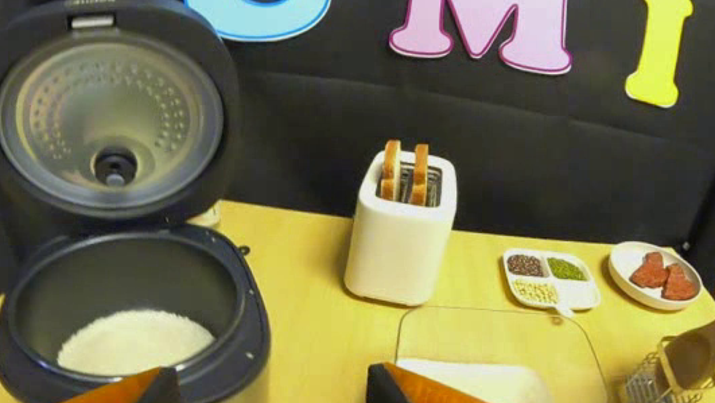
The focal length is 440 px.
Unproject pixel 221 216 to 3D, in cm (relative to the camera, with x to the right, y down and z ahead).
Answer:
(-24.3, 3.2, 74.4)

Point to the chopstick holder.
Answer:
(657, 392)

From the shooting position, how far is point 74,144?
1.053ft

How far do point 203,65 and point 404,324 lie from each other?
0.418 metres

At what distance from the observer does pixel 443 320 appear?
544mm

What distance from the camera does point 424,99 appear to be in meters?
0.735

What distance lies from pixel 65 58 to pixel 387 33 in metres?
0.553

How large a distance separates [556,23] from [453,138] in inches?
12.59

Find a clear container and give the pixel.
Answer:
(501, 364)

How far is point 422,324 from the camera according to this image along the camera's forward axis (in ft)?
1.758

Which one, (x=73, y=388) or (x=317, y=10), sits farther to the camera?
(x=317, y=10)

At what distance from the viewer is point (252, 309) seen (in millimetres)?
323

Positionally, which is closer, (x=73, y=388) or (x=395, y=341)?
(x=73, y=388)

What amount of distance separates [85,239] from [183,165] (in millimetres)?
131

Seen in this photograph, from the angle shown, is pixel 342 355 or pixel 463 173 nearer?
pixel 342 355

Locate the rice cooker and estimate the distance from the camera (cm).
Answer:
(132, 332), 37.7 cm

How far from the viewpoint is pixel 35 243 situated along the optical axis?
80.9 cm

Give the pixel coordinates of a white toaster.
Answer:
(403, 231)

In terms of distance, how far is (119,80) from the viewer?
11.52 inches

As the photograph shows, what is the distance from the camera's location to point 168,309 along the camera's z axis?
416 mm

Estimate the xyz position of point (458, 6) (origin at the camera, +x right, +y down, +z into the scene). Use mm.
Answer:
(191, -374, 664)
